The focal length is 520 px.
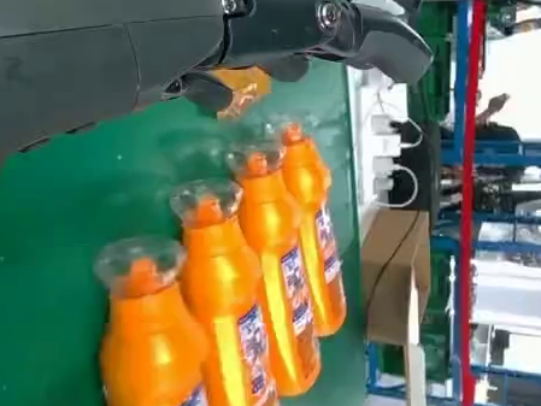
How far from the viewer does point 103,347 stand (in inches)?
15.95

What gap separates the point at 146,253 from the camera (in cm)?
40.1

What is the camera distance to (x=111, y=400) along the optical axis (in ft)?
1.316

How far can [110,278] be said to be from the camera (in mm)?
391
